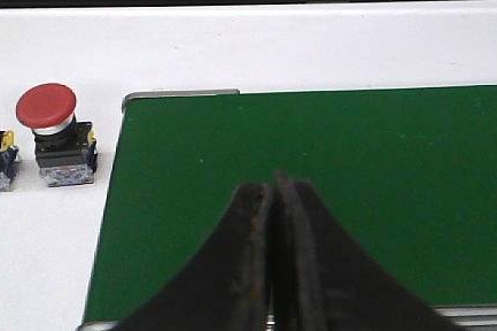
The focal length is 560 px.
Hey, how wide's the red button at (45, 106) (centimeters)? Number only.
3.8
